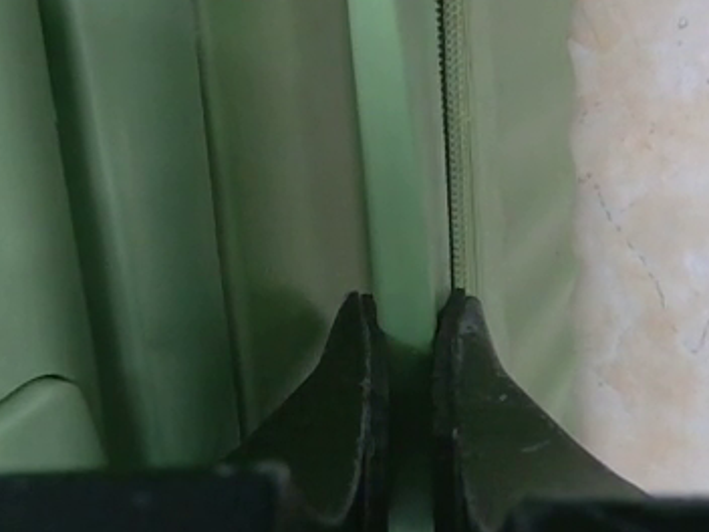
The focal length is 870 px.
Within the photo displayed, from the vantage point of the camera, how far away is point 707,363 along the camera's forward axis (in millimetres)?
298

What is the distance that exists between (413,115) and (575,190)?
0.642 ft

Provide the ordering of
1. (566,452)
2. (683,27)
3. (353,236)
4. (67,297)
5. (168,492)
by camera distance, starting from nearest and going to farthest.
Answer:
1. (168,492)
2. (566,452)
3. (67,297)
4. (353,236)
5. (683,27)

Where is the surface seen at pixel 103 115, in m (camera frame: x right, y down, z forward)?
(-0.030, -0.018, 0.104)

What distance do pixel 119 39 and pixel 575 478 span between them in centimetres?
7.2

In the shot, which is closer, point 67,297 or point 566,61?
point 67,297

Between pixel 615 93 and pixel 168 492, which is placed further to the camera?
pixel 615 93

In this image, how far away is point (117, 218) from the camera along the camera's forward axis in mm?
108

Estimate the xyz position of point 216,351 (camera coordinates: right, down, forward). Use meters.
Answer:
(-0.018, 0.011, 0.120)

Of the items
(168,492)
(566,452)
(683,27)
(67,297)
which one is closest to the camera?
(168,492)

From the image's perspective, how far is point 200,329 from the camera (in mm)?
118

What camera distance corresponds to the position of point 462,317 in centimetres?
12.5

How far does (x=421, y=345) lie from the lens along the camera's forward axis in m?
0.124

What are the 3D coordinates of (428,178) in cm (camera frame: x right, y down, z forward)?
(1.1, -1.2, 12.2)

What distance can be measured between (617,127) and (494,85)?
0.044 m

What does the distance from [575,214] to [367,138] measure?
0.199 metres

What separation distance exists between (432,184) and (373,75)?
1.8 cm

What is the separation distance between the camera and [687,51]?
26.4 centimetres

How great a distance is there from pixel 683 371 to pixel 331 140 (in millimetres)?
217

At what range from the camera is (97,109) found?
104 mm

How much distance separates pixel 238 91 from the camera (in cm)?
12.1

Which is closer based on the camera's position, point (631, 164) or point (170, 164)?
point (170, 164)

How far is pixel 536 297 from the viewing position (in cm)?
31.6
